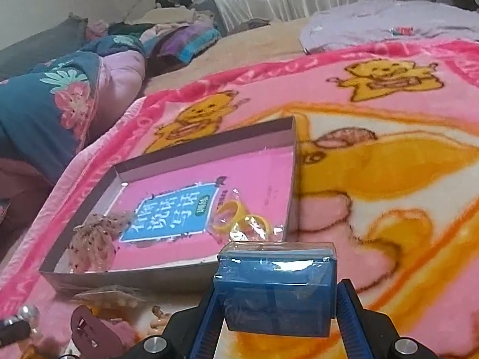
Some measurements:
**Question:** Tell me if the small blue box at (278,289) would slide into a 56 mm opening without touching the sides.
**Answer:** yes

